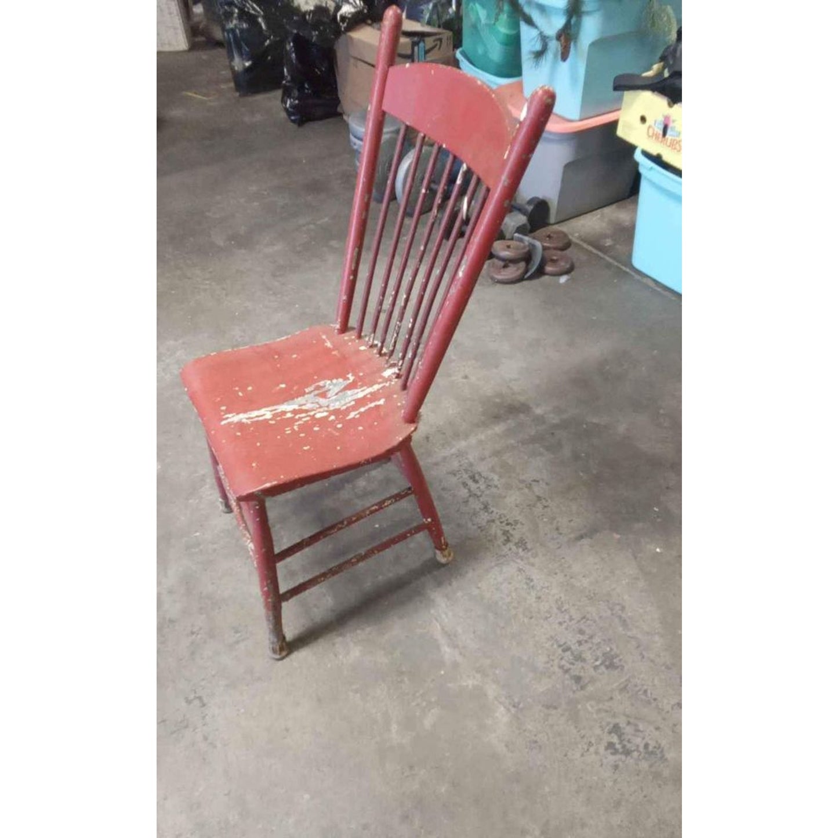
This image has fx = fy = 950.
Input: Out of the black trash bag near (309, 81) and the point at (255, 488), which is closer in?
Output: The point at (255, 488).
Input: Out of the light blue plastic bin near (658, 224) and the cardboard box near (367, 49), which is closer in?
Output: The light blue plastic bin.
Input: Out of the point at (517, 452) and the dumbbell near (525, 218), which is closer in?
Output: The point at (517, 452).
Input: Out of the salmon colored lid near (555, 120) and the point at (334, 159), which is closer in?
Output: The salmon colored lid near (555, 120).
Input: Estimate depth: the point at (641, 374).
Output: 87.9 in.
